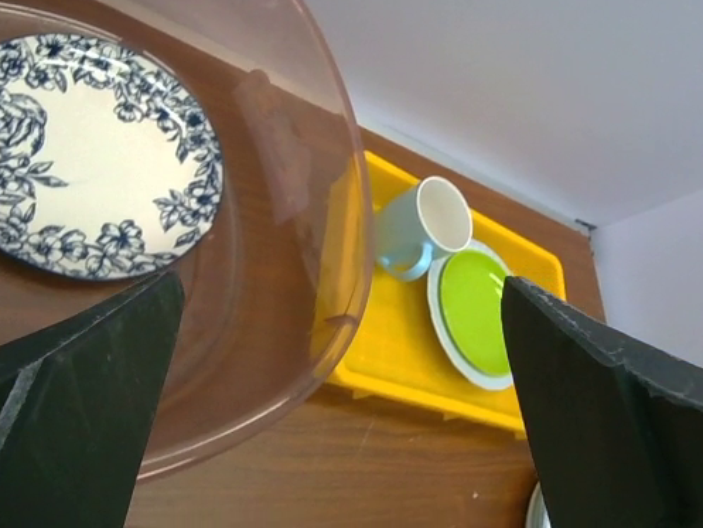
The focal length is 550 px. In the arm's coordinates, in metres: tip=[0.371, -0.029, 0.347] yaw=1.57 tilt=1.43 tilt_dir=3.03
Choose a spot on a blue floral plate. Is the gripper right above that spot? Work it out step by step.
Blue floral plate: at (79, 156)
Where the gripper would land: (50, 432)
Gap right in the image ≈ -0.037 m (measured parallel to the ground, though from here the point appears right of the landing spot)
Gap up in the image ≈ 0.204 m
Image right, in the arm's axes = (cos(yaw), sin(yaw)) = (cos(1.57), sin(1.57)) = (0.001, 1.000)
Image up, in the arm's axes = (-sin(yaw), cos(yaw)) = (-1.000, 0.001)
Move = gap right × image right + gap up × image up = -0.037 × (0.001, 1.000) + 0.204 × (-1.000, 0.001) = (-0.204, -0.037) m
Target = tip + move = (0.371, -0.029) + (-0.204, -0.037) = (0.167, -0.066) m
Length of the move = √((-0.204)² + (-0.037)²) = 0.207 m
Lined up (within 0.02 m)? 0.207 ≥ 0.02, so no
